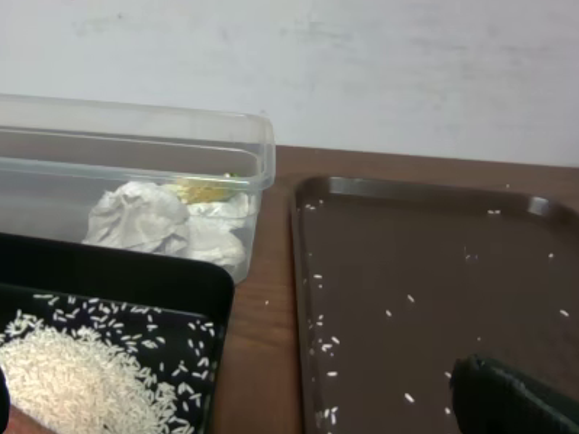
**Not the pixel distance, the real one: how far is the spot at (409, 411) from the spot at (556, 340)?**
14.4 cm

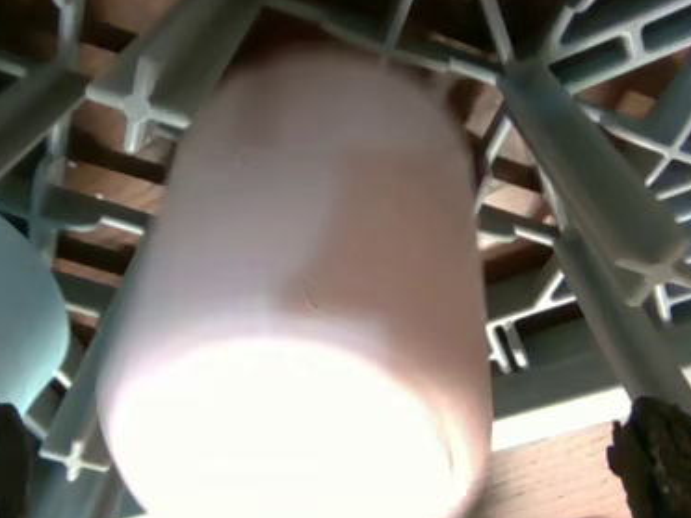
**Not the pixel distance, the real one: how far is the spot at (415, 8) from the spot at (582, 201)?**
7.8 cm

